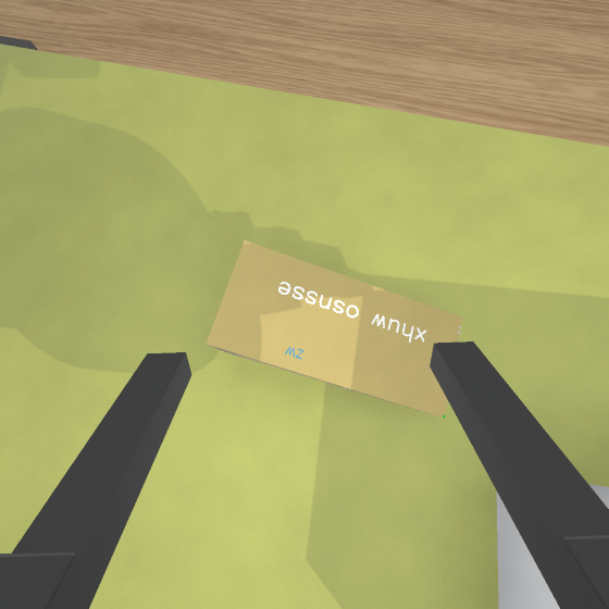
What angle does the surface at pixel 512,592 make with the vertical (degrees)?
0°
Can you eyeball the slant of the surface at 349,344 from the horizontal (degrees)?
15°
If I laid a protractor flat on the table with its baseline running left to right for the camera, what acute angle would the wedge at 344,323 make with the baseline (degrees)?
17°
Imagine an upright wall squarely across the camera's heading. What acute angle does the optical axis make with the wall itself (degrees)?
16°
